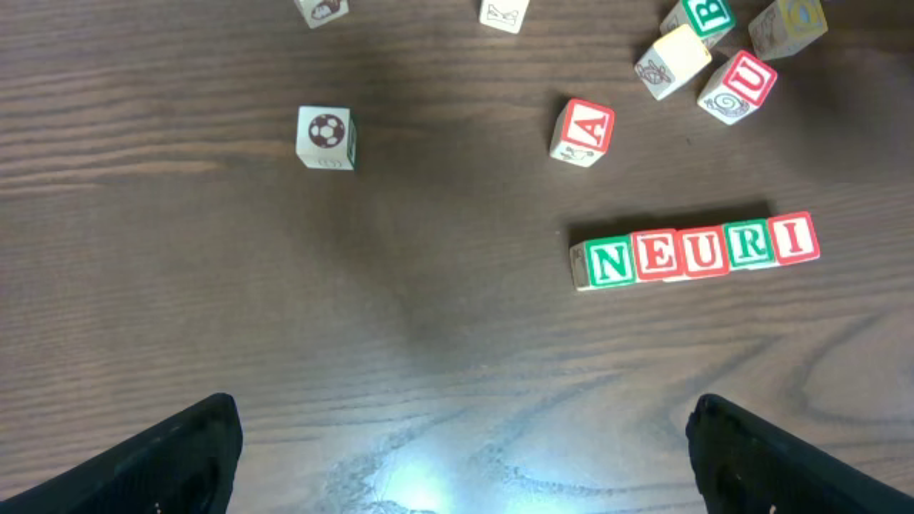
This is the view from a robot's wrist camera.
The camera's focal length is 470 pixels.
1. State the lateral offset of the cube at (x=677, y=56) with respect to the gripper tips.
Right 0.141 m
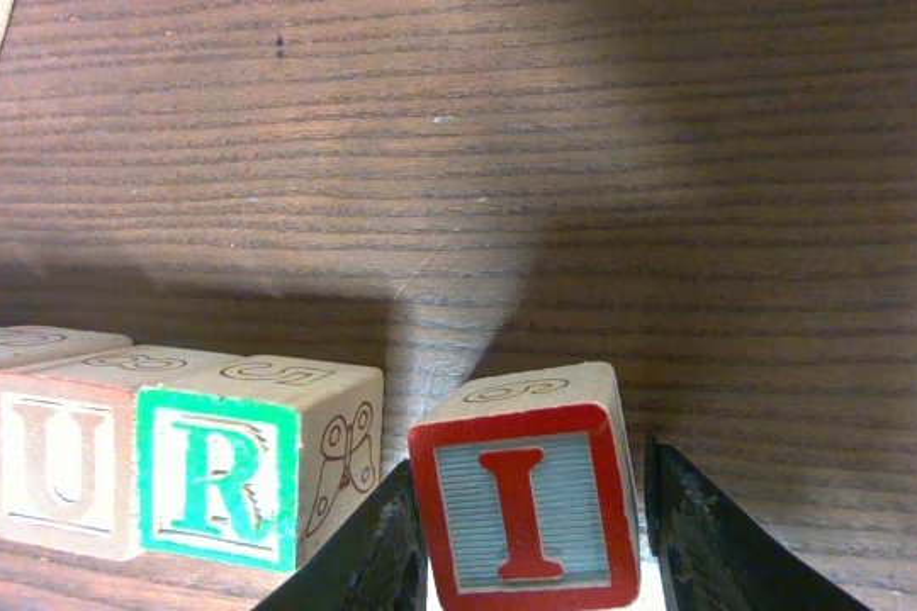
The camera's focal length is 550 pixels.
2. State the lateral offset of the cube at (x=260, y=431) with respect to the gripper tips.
Left 0.041 m
